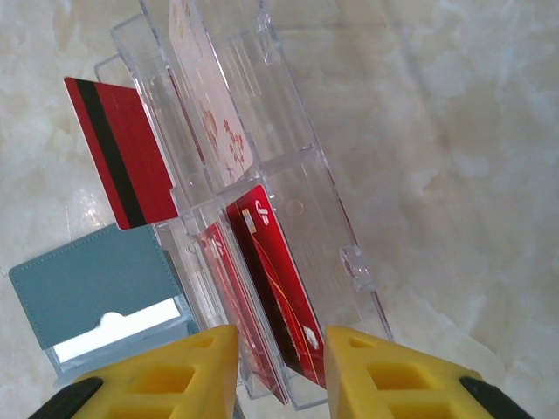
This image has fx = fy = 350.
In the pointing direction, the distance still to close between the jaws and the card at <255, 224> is 6 cm.
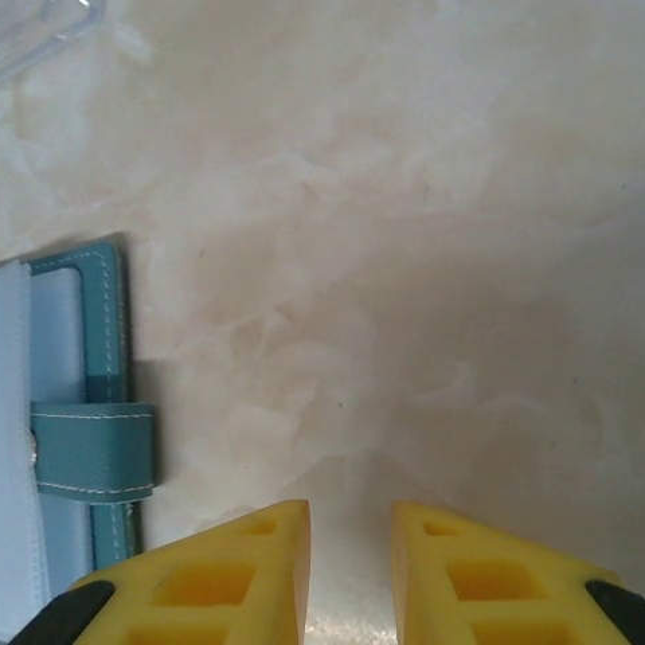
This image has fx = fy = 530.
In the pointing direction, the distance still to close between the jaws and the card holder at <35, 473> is 3 cm.
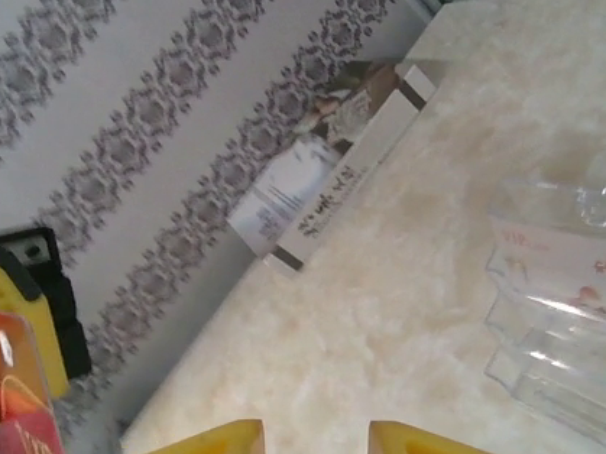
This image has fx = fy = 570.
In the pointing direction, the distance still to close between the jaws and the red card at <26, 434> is 4 cm.
